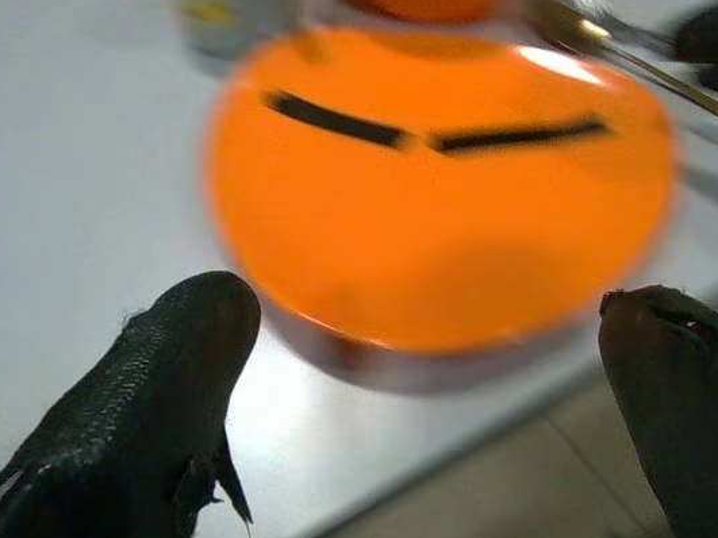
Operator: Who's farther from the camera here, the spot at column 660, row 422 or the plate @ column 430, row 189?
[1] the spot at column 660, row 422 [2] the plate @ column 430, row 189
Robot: [2]
